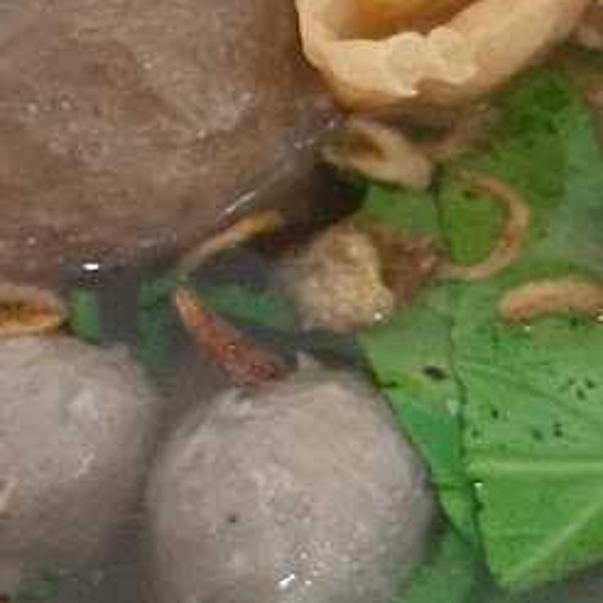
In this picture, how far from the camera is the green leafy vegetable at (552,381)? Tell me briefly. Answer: Roughly 12.7 in from the viewpoint.
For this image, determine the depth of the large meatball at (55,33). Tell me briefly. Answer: Its depth is about 13.0 in.
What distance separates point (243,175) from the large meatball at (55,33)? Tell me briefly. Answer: ~1.2 in
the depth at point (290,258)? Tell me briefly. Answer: It's roughly 13.5 in from the lens.
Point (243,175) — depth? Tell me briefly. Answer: I'd estimate 13.3 in.
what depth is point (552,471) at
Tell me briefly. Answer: 12.3 in, roughly.
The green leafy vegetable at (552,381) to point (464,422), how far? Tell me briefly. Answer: Roughly 0.5 in.
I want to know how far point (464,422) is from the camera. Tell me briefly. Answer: That's 12.5 in.
